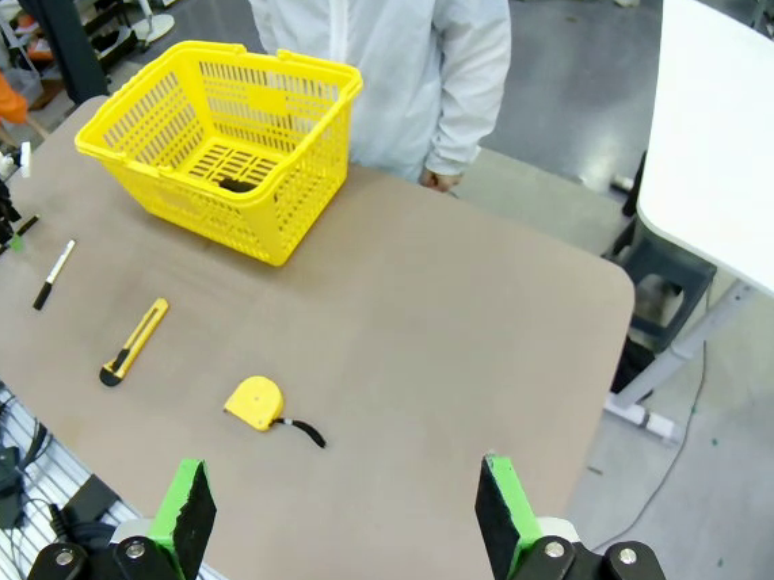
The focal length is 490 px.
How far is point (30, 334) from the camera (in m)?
0.686
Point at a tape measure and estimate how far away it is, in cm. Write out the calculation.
Position in the image: (256, 401)
Endpoints: (238, 388), (325, 443)
Apparent size = √((325 - 238)² + (443 - 388)²) = 103 px
Physical size ≈ 12.2 cm
Distance from the camera = focal length × physical size / apparent size = 490 × 12.2 / 103 = 58.0 cm
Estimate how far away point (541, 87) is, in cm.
213.3
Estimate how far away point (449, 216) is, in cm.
68.5
